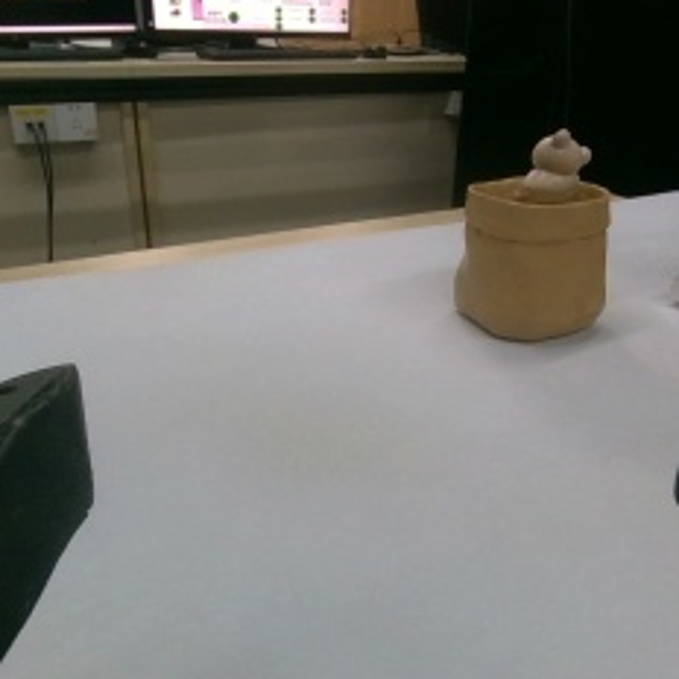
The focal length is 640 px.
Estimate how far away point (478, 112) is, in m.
1.45
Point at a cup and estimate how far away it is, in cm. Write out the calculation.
Pixel: (531, 267)
Endpoints: (526, 341), (535, 203)
Apparent span = √((535 - 526)² + (341 - 203)²) = 138 px
Actual span ≈ 7.5 cm
Depth = focal length · actual span / apparent span = 640 · 7.5 / 138 = 34.8 cm
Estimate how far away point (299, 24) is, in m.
1.83
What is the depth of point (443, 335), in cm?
36.1
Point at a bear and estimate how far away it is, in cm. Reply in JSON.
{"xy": [554, 162], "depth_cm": 35.6}
